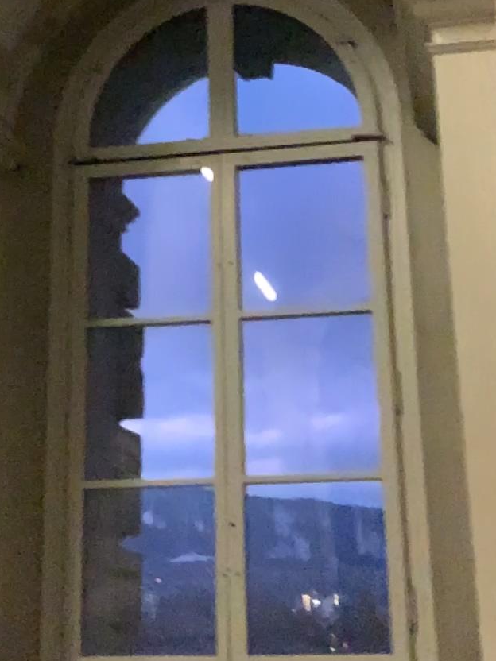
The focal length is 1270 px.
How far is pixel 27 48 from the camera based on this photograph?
15.9 feet

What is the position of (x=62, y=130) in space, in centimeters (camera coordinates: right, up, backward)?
(-72, 78, -489)

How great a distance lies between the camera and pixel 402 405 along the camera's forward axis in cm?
461

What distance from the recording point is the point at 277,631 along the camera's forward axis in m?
4.59

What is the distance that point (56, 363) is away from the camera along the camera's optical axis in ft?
15.8

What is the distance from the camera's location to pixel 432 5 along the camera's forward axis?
12.8ft

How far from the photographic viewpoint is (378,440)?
4.61m

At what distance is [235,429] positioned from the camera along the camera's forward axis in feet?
15.5

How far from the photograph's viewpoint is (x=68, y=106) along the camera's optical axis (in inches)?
192

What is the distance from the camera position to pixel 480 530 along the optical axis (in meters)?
3.45

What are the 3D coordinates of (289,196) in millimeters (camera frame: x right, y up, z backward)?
(158, 511, -4847)

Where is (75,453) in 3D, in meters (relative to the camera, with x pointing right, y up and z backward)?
(-0.64, -0.45, -4.79)
